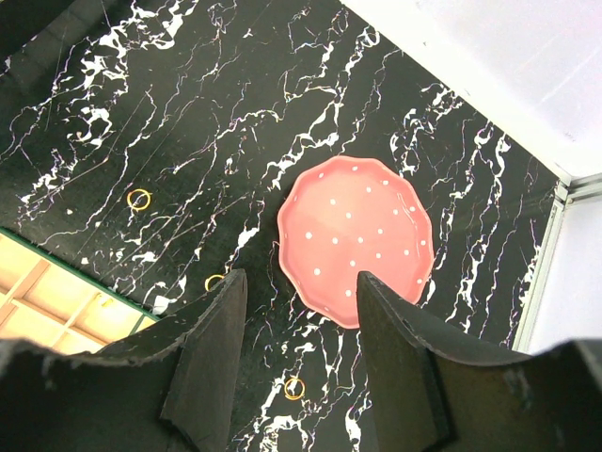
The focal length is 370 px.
how far r the fingers from the pink dotted plate @ (x=352, y=217)
No need to be exact.
29 centimetres
